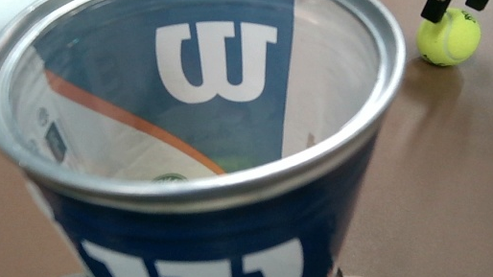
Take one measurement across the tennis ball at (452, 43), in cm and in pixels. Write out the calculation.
Physical size ≈ 5.3 cm
Edge pixels: (441, 20), (460, 61)
Apparent size = √((460 − 441)² + (61 − 20)²) = 45 px
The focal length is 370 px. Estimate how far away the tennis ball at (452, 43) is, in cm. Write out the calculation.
Depth = focal length × physical size / apparent size = 370 × 5.3 / 45 = 43.6 cm
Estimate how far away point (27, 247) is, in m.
0.266
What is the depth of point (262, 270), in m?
0.075
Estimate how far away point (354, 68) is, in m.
0.107
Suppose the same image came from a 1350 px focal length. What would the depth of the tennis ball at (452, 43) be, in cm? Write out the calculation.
Depth = focal length × physical size / apparent size = 1350 × 5.3 / 45 = 159.0 cm
